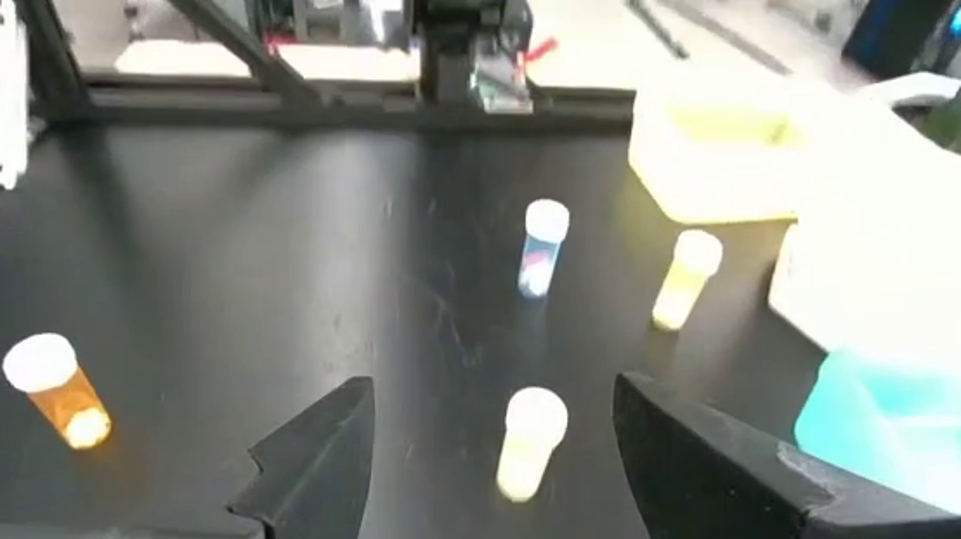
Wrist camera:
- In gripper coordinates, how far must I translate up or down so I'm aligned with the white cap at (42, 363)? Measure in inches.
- down 2.2in
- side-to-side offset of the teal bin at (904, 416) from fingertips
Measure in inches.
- right 10.1in
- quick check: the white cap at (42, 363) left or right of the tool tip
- left
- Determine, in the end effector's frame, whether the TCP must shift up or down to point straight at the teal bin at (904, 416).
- down
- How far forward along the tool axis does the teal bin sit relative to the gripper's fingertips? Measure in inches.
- about 7.5in
